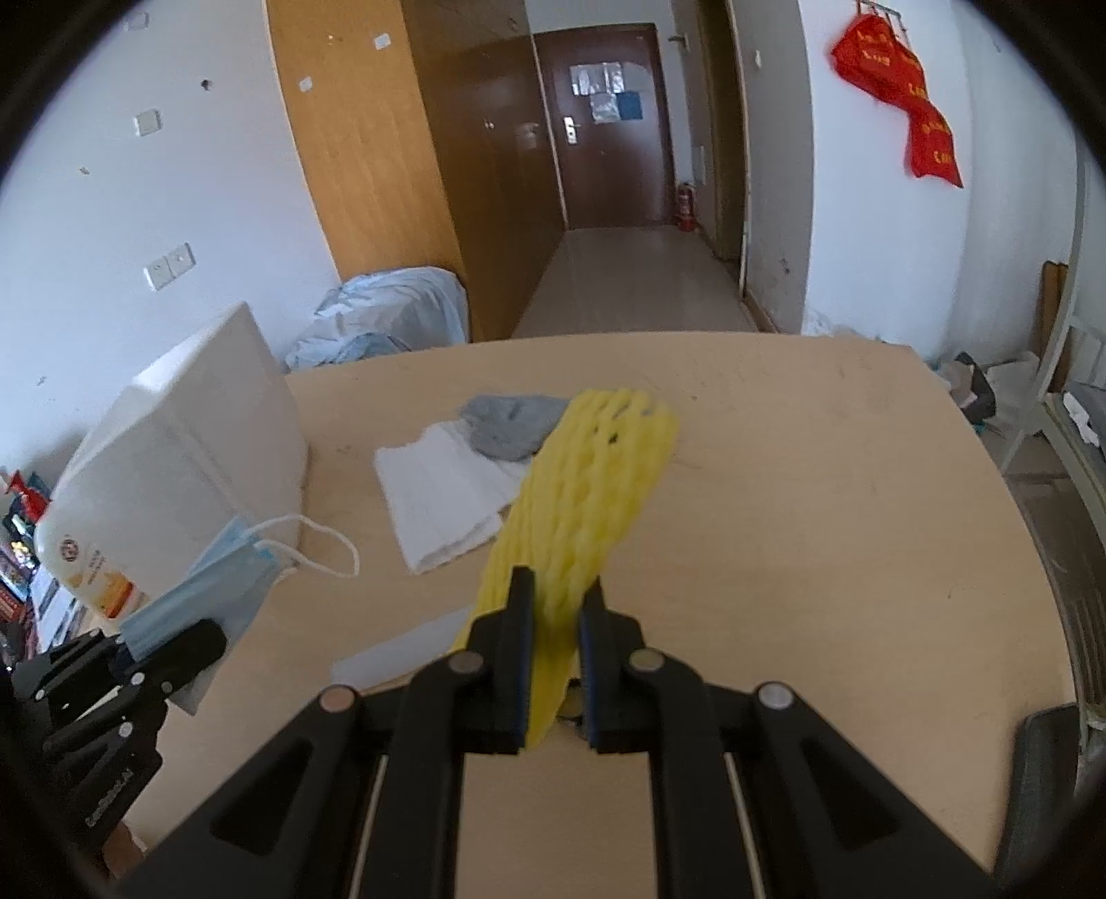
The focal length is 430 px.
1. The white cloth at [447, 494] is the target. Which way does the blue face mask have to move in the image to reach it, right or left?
right
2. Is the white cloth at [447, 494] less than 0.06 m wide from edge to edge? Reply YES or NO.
NO
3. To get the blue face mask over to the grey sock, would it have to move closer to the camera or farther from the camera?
farther
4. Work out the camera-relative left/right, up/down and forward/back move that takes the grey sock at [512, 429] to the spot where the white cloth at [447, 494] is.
left: 0.042 m, then down: 0.048 m, then back: 0.034 m
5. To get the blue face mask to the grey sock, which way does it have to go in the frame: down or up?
up
